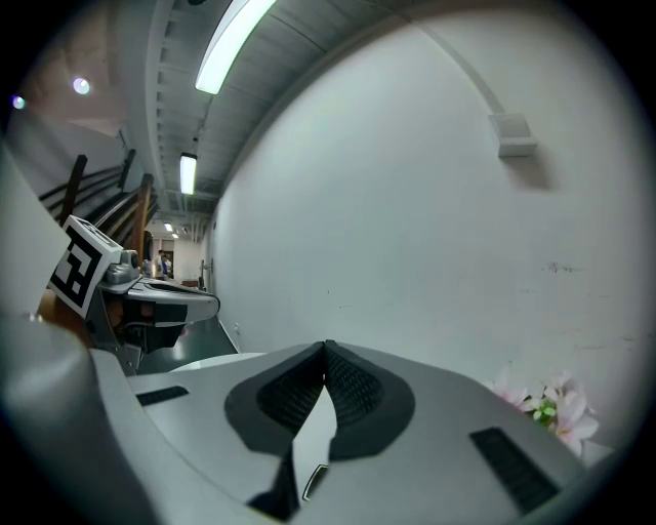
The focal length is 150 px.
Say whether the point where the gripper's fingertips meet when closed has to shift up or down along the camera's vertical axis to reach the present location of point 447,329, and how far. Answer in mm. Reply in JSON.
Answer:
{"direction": "down", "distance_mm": 84}

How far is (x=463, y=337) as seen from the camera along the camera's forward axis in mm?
234

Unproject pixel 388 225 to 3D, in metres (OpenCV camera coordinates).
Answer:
(0.146, -0.092, 0.358)

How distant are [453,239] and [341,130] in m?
0.513

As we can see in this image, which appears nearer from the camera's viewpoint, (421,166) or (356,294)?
(421,166)

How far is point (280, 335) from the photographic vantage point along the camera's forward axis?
70.0 centimetres

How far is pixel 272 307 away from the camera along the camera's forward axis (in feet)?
2.480

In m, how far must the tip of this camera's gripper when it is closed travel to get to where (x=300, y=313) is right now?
0.514

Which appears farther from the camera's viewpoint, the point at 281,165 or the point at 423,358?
the point at 281,165

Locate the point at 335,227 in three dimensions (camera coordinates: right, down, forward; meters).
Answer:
(0.021, -0.112, 0.476)

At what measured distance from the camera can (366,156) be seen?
39.5 cm

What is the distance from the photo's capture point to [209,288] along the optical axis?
275.9 centimetres

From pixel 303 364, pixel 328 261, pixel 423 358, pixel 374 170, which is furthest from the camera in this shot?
pixel 328 261

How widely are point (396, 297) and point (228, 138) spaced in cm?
218.4

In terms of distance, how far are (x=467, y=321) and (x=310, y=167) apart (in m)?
0.700

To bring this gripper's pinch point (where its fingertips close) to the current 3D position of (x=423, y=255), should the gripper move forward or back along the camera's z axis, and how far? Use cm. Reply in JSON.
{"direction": "forward", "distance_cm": 19.6}

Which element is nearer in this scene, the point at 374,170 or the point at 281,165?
the point at 374,170

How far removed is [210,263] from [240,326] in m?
2.110

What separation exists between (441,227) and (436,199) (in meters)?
0.062

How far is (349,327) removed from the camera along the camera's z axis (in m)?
0.431

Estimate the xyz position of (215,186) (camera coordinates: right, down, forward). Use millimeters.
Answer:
(-1890, -1284, 2094)

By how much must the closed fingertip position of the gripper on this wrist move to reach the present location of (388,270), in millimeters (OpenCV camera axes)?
(151, -36, 252)

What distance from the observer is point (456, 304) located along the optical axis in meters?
0.252

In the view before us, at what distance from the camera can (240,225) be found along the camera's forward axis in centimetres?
119.5

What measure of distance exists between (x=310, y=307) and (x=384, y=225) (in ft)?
1.239

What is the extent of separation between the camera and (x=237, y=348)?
1354mm

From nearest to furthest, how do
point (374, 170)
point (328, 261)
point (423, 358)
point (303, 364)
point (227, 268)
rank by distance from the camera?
point (303, 364)
point (423, 358)
point (374, 170)
point (328, 261)
point (227, 268)
